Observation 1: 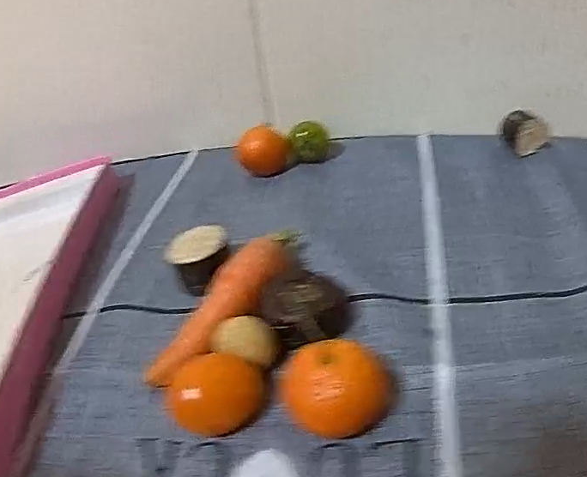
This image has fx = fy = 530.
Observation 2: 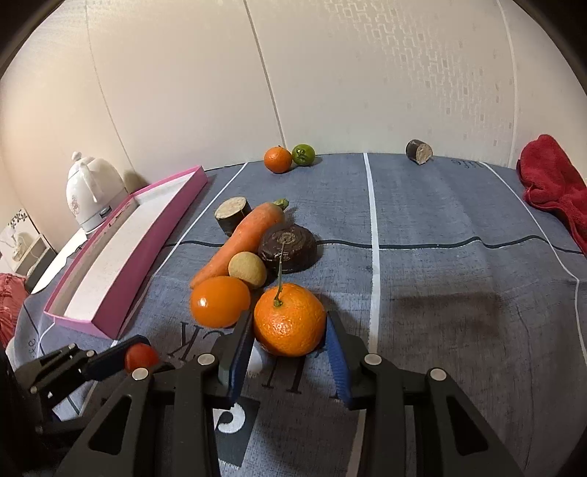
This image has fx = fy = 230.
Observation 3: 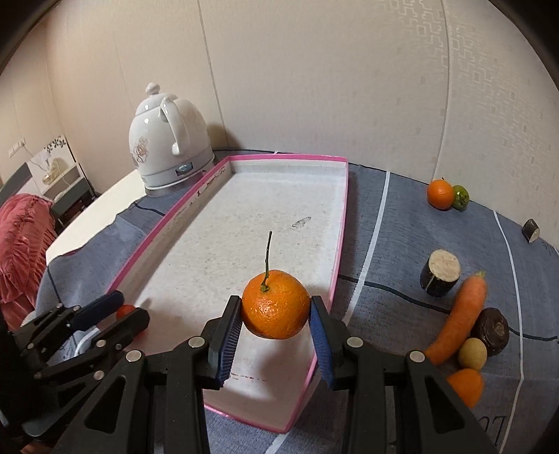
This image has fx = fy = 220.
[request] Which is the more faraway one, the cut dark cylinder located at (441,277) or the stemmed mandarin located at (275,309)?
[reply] the cut dark cylinder
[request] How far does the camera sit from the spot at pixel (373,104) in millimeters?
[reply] ~225 millimeters
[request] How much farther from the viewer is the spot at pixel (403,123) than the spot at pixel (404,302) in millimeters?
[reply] ~75 millimeters
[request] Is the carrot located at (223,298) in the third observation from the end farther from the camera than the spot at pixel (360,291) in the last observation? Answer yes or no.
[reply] yes
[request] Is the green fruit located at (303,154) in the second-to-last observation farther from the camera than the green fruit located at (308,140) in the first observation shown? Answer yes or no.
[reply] no
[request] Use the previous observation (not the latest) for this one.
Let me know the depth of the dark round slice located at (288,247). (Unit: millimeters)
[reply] ~154 millimeters
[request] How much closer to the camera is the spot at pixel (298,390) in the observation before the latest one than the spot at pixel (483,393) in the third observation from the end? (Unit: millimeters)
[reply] 97 millimeters
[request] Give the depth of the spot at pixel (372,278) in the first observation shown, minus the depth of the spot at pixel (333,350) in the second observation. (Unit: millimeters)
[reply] 180 millimeters
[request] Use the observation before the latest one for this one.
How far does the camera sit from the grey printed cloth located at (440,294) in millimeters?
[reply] ~119 millimeters
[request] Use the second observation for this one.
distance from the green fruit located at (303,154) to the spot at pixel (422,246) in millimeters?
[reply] ~203 millimeters
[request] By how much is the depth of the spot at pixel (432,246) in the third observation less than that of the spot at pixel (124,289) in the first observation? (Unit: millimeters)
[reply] 130 millimeters
